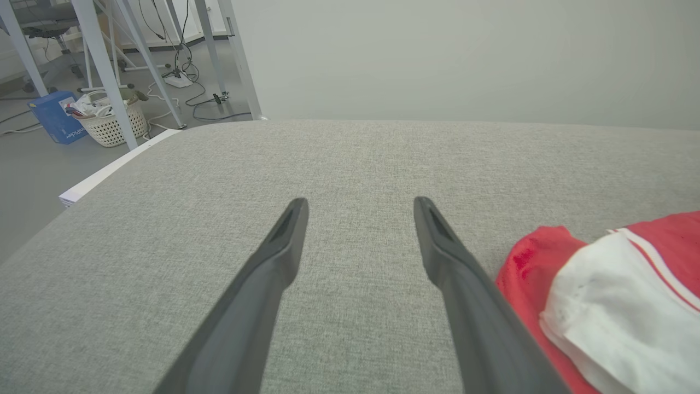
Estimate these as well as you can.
Which would the camera see as farther away: point (99,332) or the blue box at (54,117)? Answer: blue box at (54,117)
How far from the camera would you say point (411,317) is? I need it in meters. Just the number. Answer: 0.144
How far is point (99,332) to the blue box at (54,117)? I need it in meters. Just the number. Answer: 1.485
